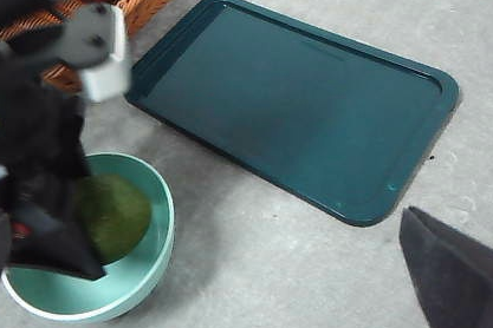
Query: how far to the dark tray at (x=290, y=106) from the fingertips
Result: 0.34 m
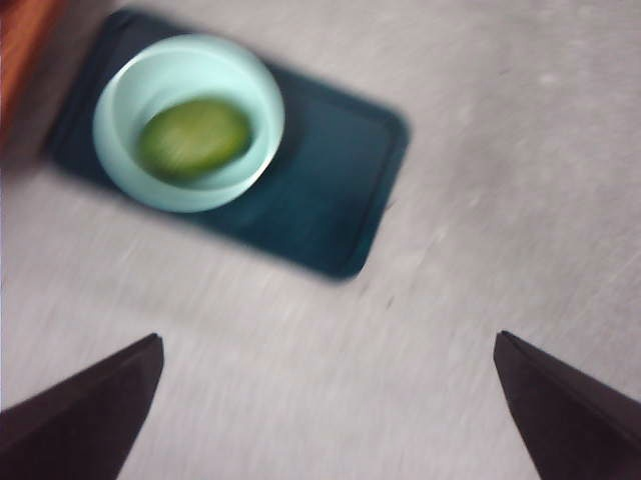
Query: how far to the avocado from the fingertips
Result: 0.24 m
